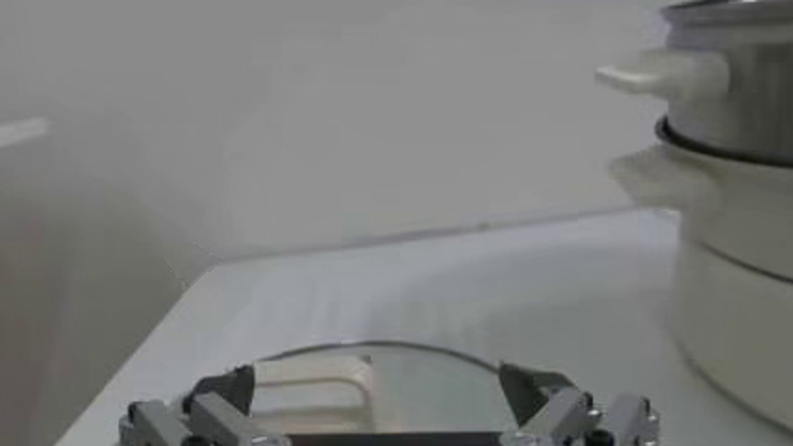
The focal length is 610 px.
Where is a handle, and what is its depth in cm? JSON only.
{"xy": [677, 74], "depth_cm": 29.3}
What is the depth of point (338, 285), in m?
0.612
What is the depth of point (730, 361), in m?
0.329
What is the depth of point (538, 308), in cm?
50.1
